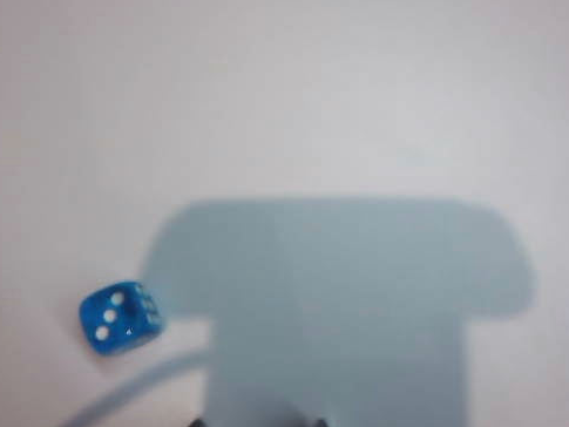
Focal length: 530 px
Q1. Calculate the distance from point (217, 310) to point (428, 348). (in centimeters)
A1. approx 4.6 centimeters

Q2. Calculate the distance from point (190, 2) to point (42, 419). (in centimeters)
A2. approx 10.3 centimeters

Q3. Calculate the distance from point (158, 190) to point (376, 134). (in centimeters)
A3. approx 5.2 centimeters

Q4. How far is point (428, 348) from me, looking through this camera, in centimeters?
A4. Roughly 11.1 centimeters from the viewpoint.

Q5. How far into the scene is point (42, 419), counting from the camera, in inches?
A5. Looks like 4.5 inches.

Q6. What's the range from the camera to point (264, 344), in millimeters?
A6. I'd estimate 114 millimeters.

